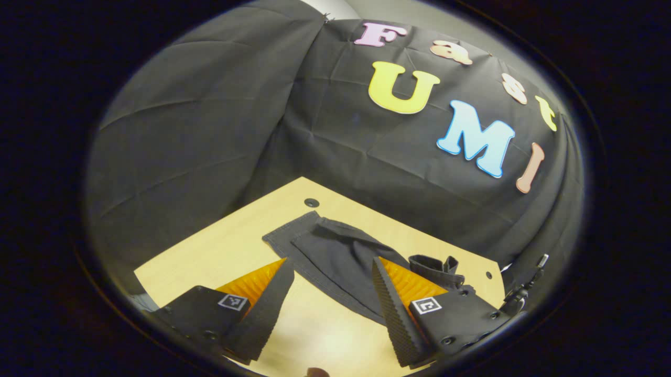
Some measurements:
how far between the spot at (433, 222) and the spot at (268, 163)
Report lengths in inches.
It's about 52 in.

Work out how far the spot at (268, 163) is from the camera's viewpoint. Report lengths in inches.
Around 52 in.

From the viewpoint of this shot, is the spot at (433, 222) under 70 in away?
Yes

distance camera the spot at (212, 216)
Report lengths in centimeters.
The spot at (212, 216) sits about 98 cm away.

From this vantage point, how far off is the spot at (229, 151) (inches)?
It's about 36 in away.

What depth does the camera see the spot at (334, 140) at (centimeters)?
The spot at (334, 140) sits about 96 cm away.

